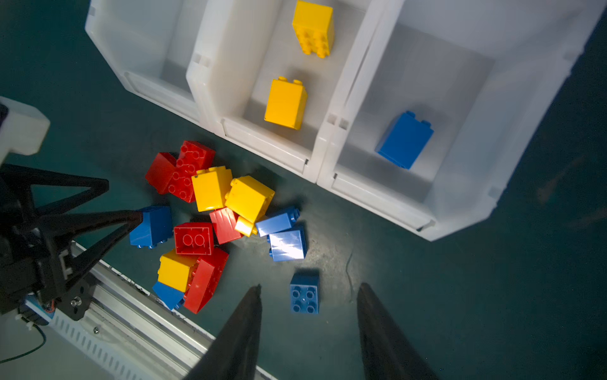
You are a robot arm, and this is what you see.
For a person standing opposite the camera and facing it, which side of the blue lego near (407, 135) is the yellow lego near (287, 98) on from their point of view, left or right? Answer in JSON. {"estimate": "right"}
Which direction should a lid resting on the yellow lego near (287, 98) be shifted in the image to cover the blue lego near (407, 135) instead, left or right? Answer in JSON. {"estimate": "right"}
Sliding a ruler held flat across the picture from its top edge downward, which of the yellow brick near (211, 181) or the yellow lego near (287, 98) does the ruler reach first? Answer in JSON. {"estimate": "the yellow lego"}
